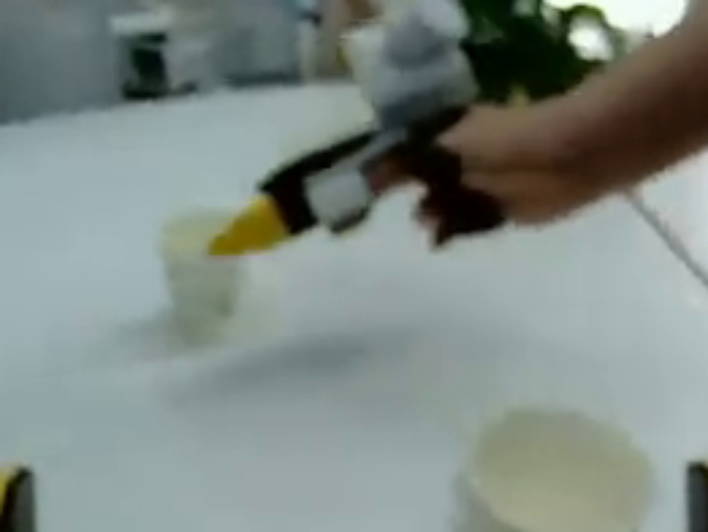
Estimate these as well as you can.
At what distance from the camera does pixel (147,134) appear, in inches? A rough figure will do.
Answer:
It's roughly 36 in from the lens.
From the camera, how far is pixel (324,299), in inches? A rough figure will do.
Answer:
Roughly 20 in from the viewpoint.
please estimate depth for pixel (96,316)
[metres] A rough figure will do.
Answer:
Approximately 0.44 m.
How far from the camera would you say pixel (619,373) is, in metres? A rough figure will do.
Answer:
Close to 0.42 m.
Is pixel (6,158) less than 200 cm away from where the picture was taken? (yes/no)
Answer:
Yes.
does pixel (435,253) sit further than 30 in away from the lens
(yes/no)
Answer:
No.
